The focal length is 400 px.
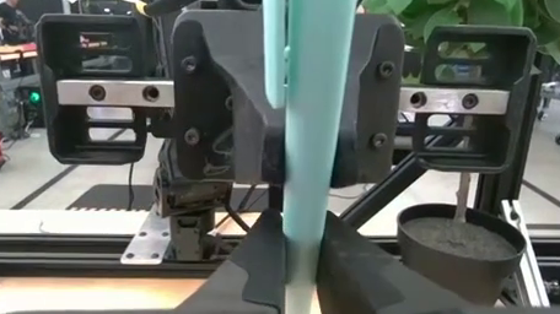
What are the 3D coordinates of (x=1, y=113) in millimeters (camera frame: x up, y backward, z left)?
(422, -3712, 2690)

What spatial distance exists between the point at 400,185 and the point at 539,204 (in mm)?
2668

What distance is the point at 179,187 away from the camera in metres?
0.439

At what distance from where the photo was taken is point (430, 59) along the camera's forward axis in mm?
157

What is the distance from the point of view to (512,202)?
0.450 meters

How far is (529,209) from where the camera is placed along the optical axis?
253.0cm

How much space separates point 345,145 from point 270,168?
0.076ft

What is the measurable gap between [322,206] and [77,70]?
118 mm

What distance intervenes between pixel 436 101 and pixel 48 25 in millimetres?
146

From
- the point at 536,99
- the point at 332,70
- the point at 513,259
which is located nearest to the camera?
the point at 332,70

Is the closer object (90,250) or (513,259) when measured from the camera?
(513,259)

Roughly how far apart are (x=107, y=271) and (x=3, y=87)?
425.5cm

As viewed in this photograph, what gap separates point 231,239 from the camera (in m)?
0.517

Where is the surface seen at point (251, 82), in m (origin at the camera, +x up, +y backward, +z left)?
(0.019, -0.102, 0.008)

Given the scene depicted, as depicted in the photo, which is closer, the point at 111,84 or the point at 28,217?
the point at 111,84

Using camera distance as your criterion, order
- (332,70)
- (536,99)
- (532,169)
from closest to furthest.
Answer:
(332,70) < (536,99) < (532,169)

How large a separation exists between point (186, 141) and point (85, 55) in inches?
2.18

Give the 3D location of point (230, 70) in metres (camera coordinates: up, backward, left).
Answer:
(0.024, -0.112, 0.014)

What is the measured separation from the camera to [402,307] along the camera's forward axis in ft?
0.191

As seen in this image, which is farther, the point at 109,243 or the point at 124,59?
the point at 109,243

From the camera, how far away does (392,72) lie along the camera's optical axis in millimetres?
128

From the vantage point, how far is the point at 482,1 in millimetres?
265

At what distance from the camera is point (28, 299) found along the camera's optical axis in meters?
0.426
